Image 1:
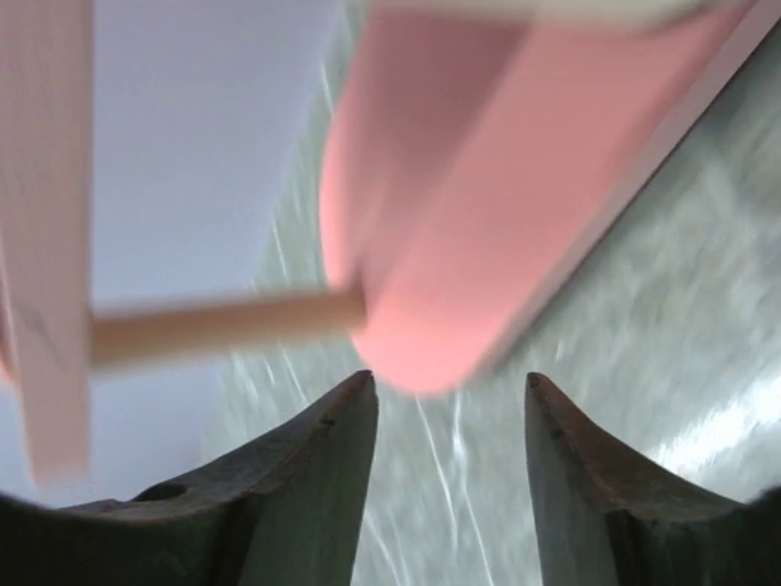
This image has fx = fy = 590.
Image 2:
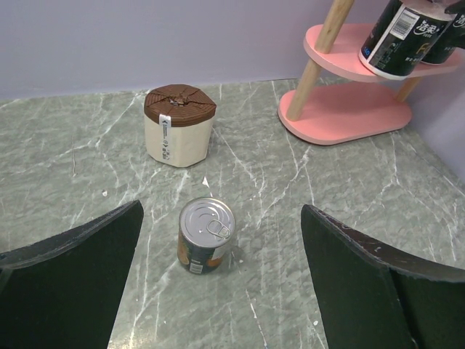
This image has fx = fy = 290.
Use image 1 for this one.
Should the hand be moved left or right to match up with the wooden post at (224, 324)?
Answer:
left
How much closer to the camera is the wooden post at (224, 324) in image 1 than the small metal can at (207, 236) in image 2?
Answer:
6.3 cm
